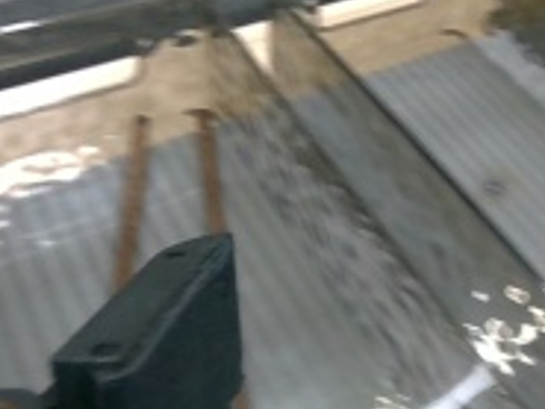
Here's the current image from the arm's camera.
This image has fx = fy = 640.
Given the spot at [416, 366] and the spot at [207, 404], return the one farther from the camera. Answer: The spot at [416, 366].
Estimate depth: the spot at [366, 336]. Give it in centimetres. Answer: 28cm.
How far apart, point to point, are the spot at [310, 404] and the spot at [116, 69]? Give it in centimetres. Answer: 19cm.
Verify: the spot at [310, 404] has smaller depth from the camera than the spot at [72, 92]. (Y/N) Answer: Y.
Estimate how far from the lens the spot at [519, 172] is. Give it in centimetres. Answer: 35cm.
How far from the camera would you say the spot at [116, 69] is? Give it in centimetres. Answer: 34cm.
